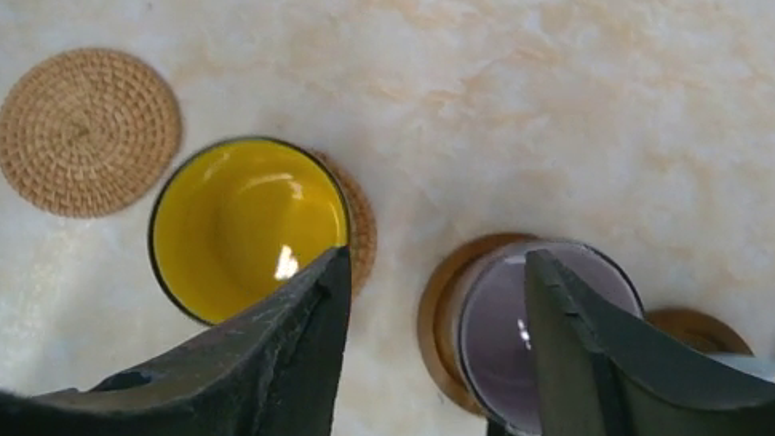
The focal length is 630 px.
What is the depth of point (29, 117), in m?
0.356
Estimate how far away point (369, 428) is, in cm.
36.0
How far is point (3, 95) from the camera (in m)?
0.360
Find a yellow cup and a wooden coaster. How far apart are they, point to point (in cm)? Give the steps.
Yellow cup: pixel (250, 210), depth ≈ 35.4 cm
Wooden coaster: pixel (90, 122), depth ≈ 35.8 cm
Offset in the image plane ≈ 10.7 cm
Depth offset = 35.8 - 35.4 = 0.4 cm
Distance = sqrt(offset in the image plane^2 + depth offset^2) = sqrt(10.7^2 + 0.4^2) = 10.7 cm
